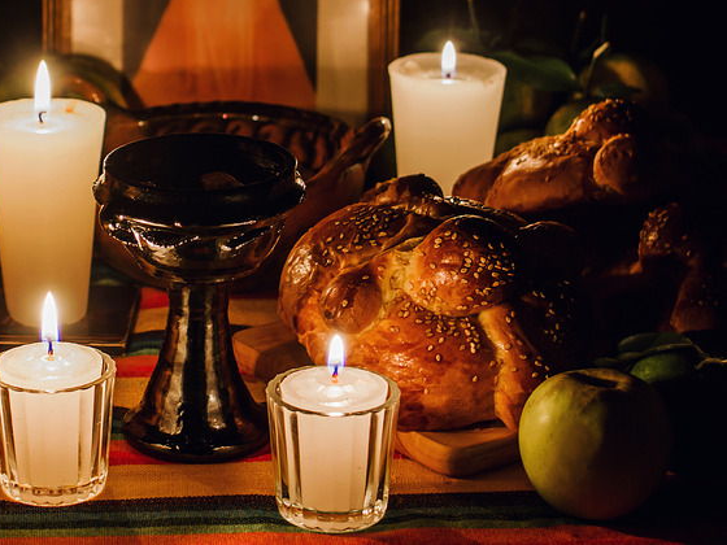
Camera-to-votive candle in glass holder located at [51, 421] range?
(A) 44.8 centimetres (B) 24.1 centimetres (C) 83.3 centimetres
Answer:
C
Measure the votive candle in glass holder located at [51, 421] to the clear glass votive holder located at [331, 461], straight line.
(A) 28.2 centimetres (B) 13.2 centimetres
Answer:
B
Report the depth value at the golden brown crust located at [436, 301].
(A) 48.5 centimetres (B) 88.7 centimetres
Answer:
B
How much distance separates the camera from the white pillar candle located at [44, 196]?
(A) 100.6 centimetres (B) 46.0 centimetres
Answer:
A
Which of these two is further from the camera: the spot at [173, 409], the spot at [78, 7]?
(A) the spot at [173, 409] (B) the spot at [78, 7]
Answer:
B
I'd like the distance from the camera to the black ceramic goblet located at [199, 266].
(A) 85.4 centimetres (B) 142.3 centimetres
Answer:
A
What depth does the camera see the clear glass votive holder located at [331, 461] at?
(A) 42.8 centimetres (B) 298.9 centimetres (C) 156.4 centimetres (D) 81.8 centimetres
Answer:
D
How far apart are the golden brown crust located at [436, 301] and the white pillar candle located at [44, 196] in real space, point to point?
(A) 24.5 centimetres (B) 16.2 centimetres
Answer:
A
